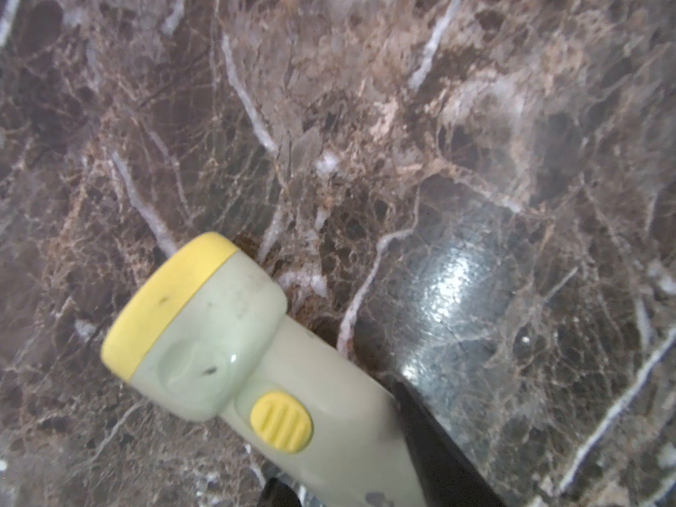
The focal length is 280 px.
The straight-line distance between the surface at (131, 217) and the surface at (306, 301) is 6.8 cm.
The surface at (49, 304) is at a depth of 9.5 cm.
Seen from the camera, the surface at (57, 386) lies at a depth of 9.9 cm.
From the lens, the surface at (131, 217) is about 9.4 cm away.
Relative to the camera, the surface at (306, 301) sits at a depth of 10.3 cm.
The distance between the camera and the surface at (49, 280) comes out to 9.4 cm.
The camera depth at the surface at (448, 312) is 11.0 cm.
